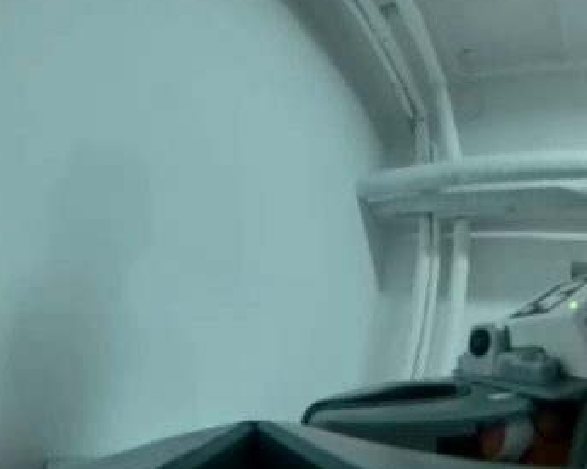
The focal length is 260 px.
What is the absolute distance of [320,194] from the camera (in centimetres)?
119.5

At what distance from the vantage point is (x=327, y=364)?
115.4cm

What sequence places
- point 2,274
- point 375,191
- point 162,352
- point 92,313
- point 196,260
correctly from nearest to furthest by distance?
point 2,274
point 92,313
point 162,352
point 196,260
point 375,191

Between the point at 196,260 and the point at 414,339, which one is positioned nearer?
the point at 196,260

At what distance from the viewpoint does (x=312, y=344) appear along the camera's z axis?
1.064 metres

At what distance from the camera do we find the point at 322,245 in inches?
46.26

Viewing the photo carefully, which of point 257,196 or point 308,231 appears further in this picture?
point 308,231

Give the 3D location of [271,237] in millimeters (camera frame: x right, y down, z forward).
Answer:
(-78, 8, 925)

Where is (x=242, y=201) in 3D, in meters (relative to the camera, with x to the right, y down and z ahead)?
(-0.162, -0.111, 0.838)

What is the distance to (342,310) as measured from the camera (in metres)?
1.281

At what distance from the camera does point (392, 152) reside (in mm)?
1986

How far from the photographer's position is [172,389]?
56.0cm

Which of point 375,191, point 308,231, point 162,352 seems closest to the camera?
point 162,352

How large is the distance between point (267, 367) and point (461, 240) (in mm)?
1250

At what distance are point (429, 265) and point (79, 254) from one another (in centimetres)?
159.3

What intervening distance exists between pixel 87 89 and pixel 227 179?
46.4 centimetres

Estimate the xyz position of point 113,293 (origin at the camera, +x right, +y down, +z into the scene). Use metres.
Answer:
(-0.420, 0.122, 0.495)

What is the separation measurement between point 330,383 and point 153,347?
970 millimetres

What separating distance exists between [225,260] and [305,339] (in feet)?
1.720

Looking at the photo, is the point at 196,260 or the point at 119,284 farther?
the point at 196,260

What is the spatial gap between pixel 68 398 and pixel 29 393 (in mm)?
93

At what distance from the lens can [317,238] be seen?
1.147 m

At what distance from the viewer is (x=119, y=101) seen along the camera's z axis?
563 millimetres
